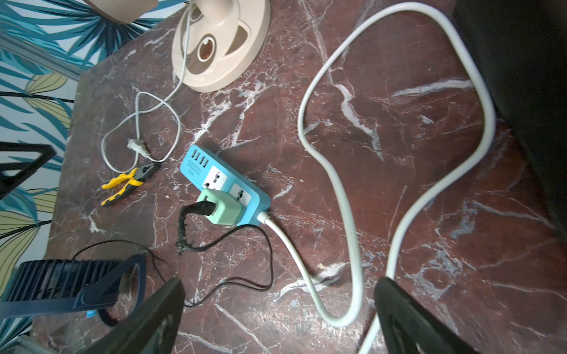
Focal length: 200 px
To touch the light-blue power strip, would the camera have to travel farther than the loose white plug is from it?
=> no
Were the loose white plug dragged directly toward the gripper, would it drift left or right in this view?
=> right
Were the two exactly the same model, which would appear tinier in this gripper's view, the light-blue power strip or the loose white plug?
=> the loose white plug
To get the light-blue power strip farther from the gripper, should someone slide it left or right in the camera image?
=> left
If the items were listed from top to bottom as they appear in the image, would the loose white plug come after the green adapter?
=> no
After the wrist spins the camera 360 degrees about its viewing axis, where does the loose white plug appear, left or right?
=> left
